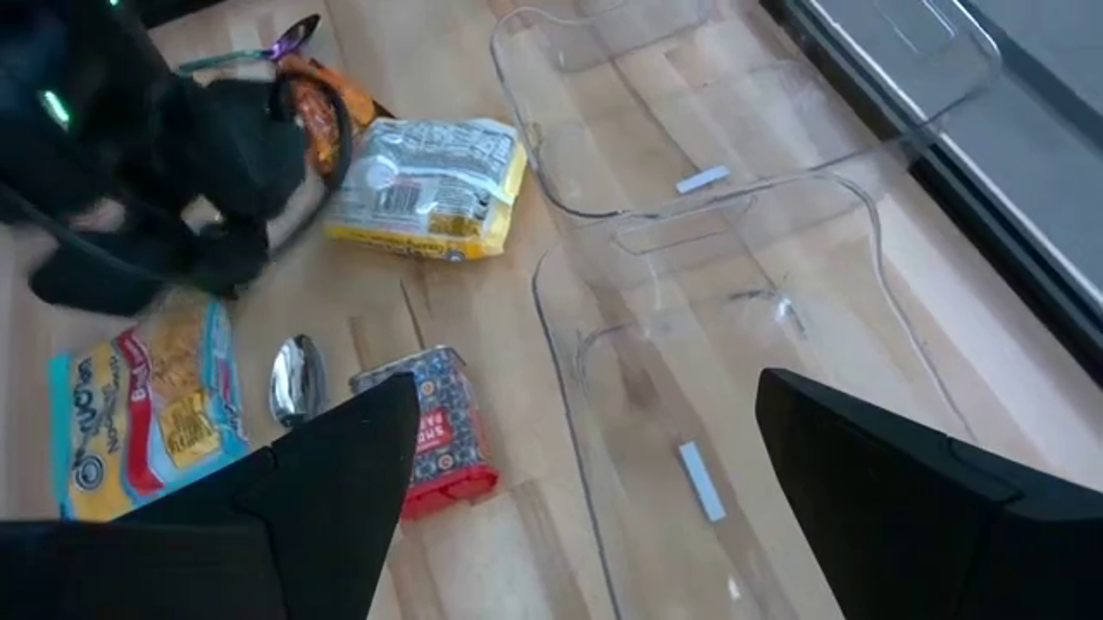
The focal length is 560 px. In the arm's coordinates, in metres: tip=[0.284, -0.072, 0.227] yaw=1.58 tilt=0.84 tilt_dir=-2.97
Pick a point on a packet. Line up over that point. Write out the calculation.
Packet: pixel (423, 204)
Where the gripper would land: (638, 523)
Gap right in the picture ≈ -0.129 m
Gap up in the picture ≈ 0.197 m
Picture right, in the arm's axes = (cos(yaw), sin(yaw)) = (cos(1.58), sin(1.58)) = (-0.009, 1.000)
Picture up, in the arm's axes = (-sin(yaw), cos(yaw)) = (-1.000, -0.009)
Move = gap right × picture right + gap up × picture up = -0.129 × (-0.009, 1.000) + 0.197 × (-1.000, -0.009) = (-0.196, -0.131) m
Target = tip + move = (0.284, -0.072) + (-0.196, -0.131) = (0.088, -0.203) m
Distance to move = √((-0.196)² + (-0.131)²) = 0.236 m
Lined up before moving (within 0.02 m)? 0.236 ≥ 0.02, so no
